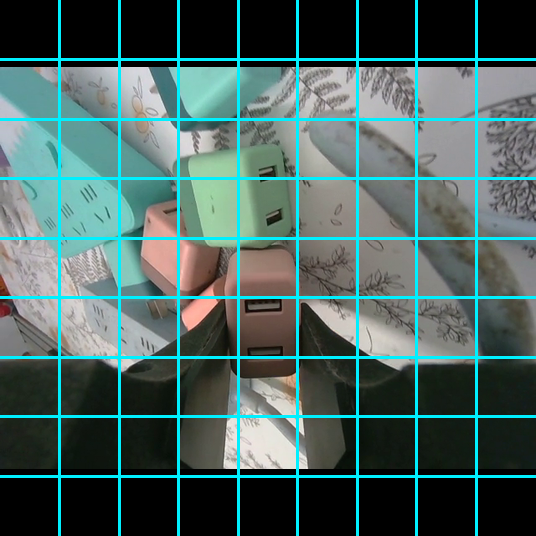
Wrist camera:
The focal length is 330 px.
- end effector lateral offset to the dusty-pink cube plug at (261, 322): left 0.1 cm
